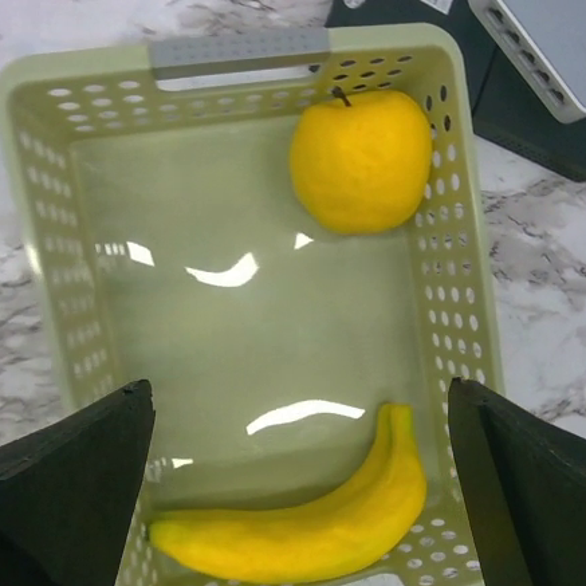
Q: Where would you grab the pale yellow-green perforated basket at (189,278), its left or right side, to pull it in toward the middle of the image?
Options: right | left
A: right
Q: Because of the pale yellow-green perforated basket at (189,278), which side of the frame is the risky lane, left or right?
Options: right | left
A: left
